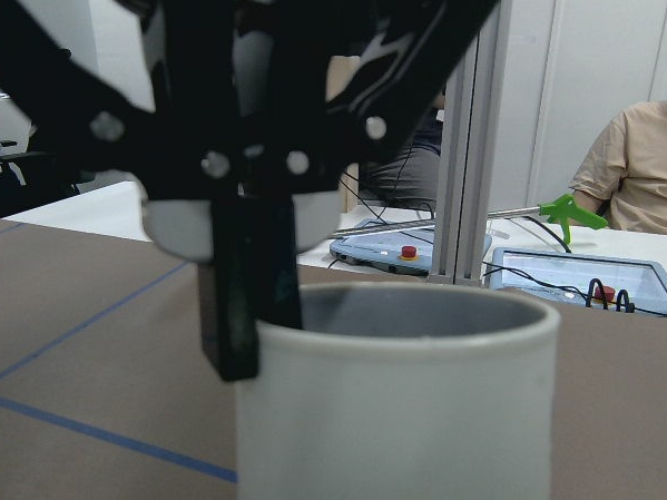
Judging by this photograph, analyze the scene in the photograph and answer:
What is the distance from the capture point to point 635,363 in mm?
536

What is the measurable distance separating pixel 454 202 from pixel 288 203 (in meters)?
0.528

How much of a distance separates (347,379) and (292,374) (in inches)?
0.53

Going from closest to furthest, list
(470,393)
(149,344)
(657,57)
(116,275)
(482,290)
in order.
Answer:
(470,393) < (482,290) < (149,344) < (116,275) < (657,57)

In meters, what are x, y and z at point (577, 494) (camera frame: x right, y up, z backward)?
(0.176, -0.177, -0.374)

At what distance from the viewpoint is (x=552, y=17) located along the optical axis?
7.145 ft

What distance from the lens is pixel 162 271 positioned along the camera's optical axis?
754mm

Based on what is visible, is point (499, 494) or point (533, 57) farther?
point (533, 57)

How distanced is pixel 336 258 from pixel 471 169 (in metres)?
0.476

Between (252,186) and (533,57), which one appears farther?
(533,57)

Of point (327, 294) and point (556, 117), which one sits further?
point (556, 117)

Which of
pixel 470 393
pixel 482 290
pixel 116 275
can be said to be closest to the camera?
pixel 470 393

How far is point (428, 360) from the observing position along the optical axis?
102 millimetres

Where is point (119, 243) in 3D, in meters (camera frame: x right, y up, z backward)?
(-0.362, 0.011, -0.867)

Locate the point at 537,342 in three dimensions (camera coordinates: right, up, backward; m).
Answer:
(0.044, -0.020, -0.112)

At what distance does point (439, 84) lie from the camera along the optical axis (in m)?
0.128

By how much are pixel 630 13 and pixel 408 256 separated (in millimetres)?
1827

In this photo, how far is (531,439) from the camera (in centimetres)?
11.5

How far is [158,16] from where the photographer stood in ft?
0.346

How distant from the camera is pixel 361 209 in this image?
1393 mm

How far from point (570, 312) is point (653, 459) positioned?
0.252m

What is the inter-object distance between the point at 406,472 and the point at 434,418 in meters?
0.013

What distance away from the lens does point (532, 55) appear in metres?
2.250
